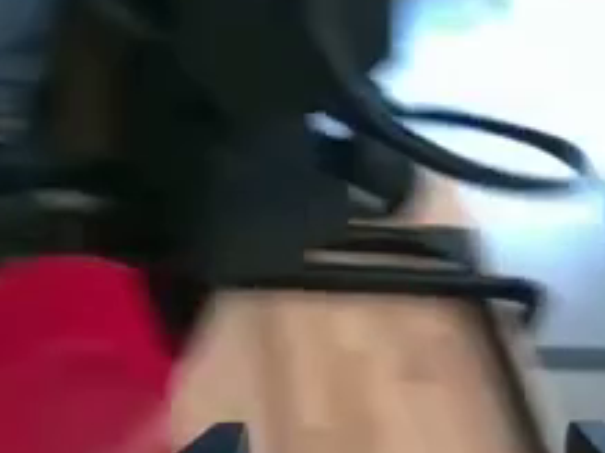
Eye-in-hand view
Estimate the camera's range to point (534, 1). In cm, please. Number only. 359
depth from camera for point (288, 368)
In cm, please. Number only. 73
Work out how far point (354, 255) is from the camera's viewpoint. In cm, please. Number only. 85
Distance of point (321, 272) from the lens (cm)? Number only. 81
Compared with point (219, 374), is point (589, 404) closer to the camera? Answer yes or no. no
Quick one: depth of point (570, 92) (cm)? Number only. 306
